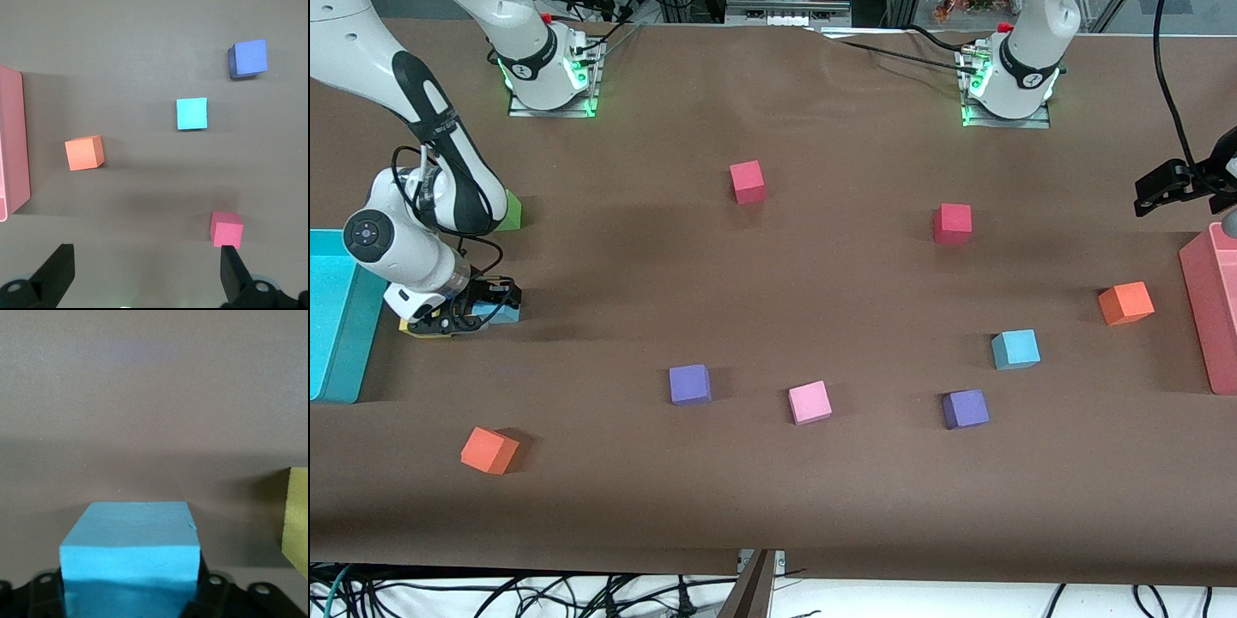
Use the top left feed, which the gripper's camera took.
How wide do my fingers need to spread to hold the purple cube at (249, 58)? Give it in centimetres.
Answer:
Somewhere near 7.8cm.
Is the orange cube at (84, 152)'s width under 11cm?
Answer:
Yes
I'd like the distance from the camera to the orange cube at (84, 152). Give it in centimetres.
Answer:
The depth is 51.8cm.
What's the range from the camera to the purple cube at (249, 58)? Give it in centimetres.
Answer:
It's roughly 47.1cm from the lens.
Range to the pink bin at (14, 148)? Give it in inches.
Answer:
It's roughly 20.6in from the lens.
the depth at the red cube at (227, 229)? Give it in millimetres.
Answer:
Approximately 541mm.
